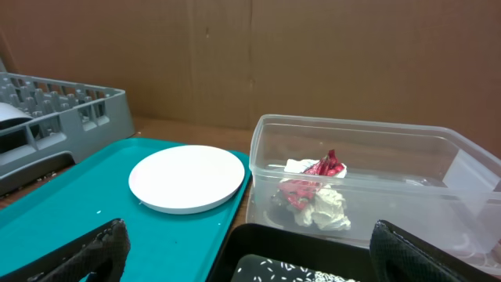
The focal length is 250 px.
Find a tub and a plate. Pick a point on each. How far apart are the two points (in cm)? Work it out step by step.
Tub: at (438, 169), depth ≈ 41.4 cm
Plate: at (188, 178), depth ≈ 43.3 cm
Gap across the image ≈ 41.6 cm
Depth gap = 43.3 - 41.4 = 1.9 cm
Straight-line distance = √(gap across the image² + depth gap²) = √(41.6² + 1.9²) = 41.6 cm
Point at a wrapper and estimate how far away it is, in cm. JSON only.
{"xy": [314, 176], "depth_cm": 27.9}
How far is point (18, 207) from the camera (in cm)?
35.1
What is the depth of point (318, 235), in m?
0.318
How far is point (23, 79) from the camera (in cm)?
67.3
